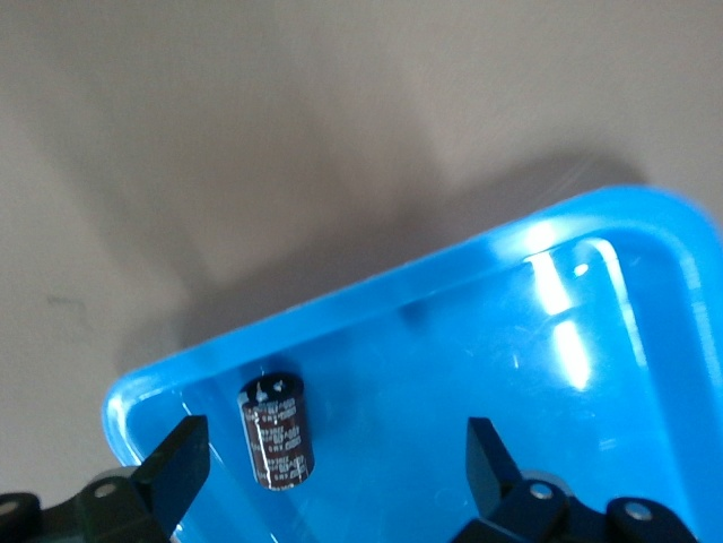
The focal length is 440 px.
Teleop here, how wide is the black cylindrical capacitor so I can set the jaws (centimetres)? I'd estimate 2.7 cm.
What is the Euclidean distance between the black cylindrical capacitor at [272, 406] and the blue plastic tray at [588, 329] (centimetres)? Around 14.0 cm.
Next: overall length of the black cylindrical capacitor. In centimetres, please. 5.5 cm, roughly.
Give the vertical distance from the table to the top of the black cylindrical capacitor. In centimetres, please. It reaches 2.8 cm.
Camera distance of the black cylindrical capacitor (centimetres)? Approximately 19.0 cm.
